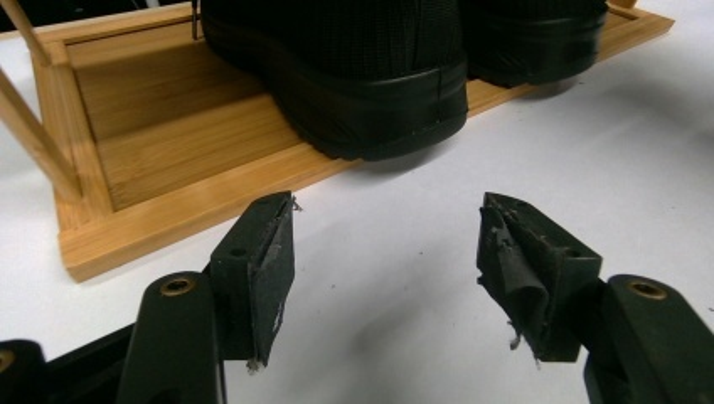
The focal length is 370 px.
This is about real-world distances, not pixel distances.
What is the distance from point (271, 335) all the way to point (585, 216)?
0.527ft

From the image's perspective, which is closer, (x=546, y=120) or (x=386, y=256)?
(x=386, y=256)

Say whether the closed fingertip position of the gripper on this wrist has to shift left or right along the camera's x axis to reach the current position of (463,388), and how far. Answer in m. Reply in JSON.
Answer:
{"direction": "right", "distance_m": 0.026}

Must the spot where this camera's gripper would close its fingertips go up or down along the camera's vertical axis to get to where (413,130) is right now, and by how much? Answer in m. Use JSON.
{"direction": "up", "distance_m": 0.040}

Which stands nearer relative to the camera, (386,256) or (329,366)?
(329,366)

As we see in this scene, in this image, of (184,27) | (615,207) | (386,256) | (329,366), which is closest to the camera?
(329,366)

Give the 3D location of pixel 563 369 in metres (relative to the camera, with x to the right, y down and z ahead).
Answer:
(0.071, 0.057, 0.124)

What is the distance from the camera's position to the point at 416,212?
0.566ft

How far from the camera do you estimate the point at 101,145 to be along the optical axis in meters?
0.19

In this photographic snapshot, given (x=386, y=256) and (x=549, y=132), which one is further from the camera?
(x=549, y=132)

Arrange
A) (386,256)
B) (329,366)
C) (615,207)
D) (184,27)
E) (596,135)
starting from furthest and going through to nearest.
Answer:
(184,27) → (596,135) → (615,207) → (386,256) → (329,366)

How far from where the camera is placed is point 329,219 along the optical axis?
0.17 m

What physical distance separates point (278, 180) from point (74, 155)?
4.04 inches

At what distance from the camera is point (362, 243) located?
0.526 ft

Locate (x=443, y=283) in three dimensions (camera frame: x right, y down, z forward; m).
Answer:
(0.035, 0.033, 0.148)

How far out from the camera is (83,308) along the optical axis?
0.14m

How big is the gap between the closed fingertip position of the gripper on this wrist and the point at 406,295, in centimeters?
4.3

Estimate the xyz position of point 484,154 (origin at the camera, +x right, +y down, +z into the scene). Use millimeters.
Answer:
(70, -27, 203)

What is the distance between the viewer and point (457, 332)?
13.5 centimetres

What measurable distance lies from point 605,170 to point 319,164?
155 millimetres

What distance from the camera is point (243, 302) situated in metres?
0.07

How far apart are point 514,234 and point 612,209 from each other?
129 millimetres

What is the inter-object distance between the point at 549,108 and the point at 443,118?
10.9 centimetres

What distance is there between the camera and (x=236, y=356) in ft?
0.24

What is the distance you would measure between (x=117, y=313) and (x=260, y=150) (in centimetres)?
9.8

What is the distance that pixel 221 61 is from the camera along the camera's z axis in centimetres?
25.3

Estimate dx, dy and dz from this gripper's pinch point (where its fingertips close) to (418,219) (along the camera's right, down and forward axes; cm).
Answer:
(1.9, 0.1, 5.7)
